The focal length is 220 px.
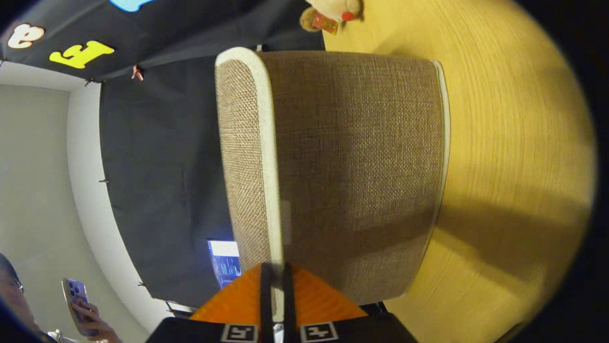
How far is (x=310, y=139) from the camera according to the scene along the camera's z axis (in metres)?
0.130

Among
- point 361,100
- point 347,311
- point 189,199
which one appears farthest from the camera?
point 189,199

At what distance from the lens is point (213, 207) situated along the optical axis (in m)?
1.088

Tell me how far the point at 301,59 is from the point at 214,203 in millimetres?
1115

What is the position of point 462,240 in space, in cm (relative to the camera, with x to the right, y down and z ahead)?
(13.0, 6.2, 13.5)

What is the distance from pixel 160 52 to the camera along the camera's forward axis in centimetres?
85.9

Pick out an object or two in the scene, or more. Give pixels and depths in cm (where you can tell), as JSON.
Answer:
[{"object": "phone", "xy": [76, 294]}, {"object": "storage box", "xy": [361, 167], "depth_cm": 14.1}, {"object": "yellow wooden table", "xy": [515, 147]}, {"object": "lit screen", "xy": [224, 260], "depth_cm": 92.8}]

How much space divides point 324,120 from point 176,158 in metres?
1.171

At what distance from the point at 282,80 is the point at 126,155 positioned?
1453 millimetres

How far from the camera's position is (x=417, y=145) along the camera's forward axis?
146mm

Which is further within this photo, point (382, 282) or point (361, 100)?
point (382, 282)

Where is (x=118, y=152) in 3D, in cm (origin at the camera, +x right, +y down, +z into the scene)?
(-120.8, -15.3, 106.2)

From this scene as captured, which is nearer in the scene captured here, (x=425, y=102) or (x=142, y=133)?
(x=425, y=102)

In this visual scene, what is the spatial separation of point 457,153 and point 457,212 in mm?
54

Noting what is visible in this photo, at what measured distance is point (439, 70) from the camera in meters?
0.135

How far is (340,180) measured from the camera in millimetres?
141

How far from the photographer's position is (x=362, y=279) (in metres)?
0.176

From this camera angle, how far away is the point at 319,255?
0.508 feet
